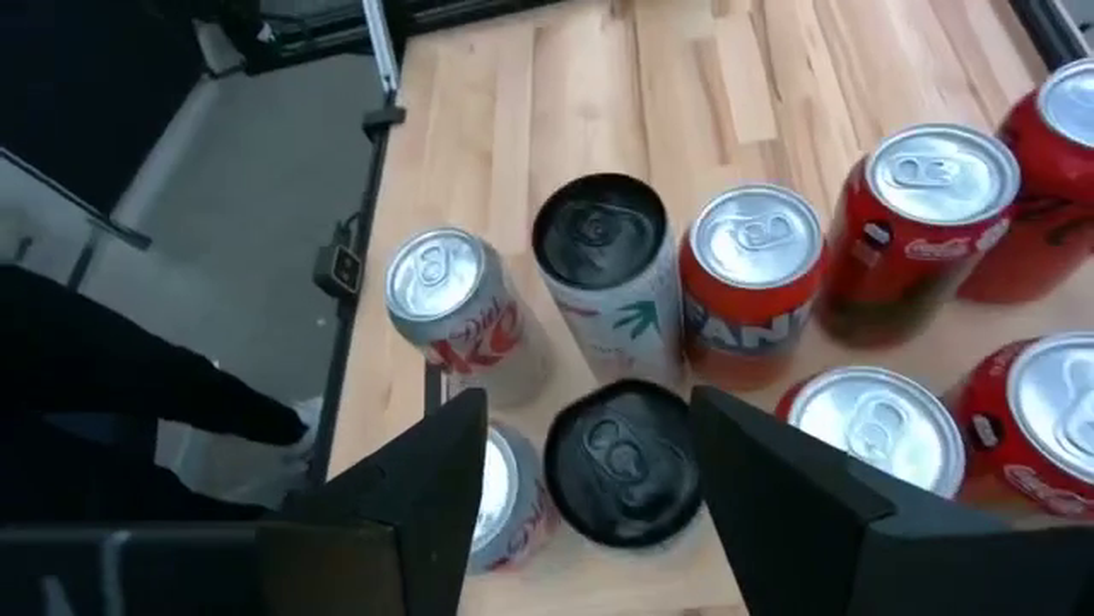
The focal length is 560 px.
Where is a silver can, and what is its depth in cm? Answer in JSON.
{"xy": [457, 310], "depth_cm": 26.0}
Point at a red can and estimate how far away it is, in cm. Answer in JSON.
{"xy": [1046, 130], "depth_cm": 22.7}
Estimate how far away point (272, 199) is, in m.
2.039
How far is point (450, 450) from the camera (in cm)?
7.8
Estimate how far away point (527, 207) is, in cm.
62.0
